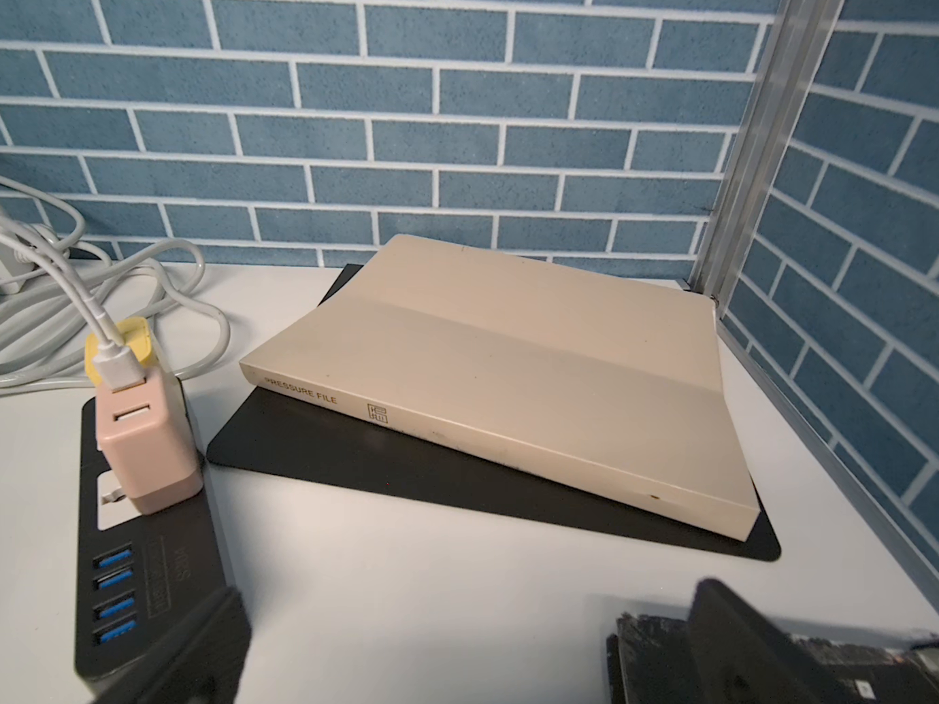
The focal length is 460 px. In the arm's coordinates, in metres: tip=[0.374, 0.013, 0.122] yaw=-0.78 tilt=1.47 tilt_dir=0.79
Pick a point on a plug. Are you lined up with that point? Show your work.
Plug: pixel (144, 430)
Where the gripper would land if lowered vertically: below the picture
Gap right in the picture ≈ -0.123 m
Gap up in the picture ≈ 0.080 m
Picture right, in the arm's axes = (cos(yaw), sin(yaw)) = (cos(-0.78), sin(-0.78)) = (0.711, -0.703)
Picture up, in the arm's axes = (-sin(yaw), cos(yaw)) = (0.703, 0.711)
Move = gap right · picture right + gap up · picture up = -0.123 · (0.711, -0.703) + 0.080 · (0.703, 0.711) = (-0.031, 0.143) m
New position = tip + move = (0.374, 0.013) + (-0.031, 0.143) = (0.343, 0.156) m
Length of the move = √((-0.031)² + 0.143²) = 0.146 m
Lined up (within 0.02 m)? 0.146 ≥ 0.02, so no
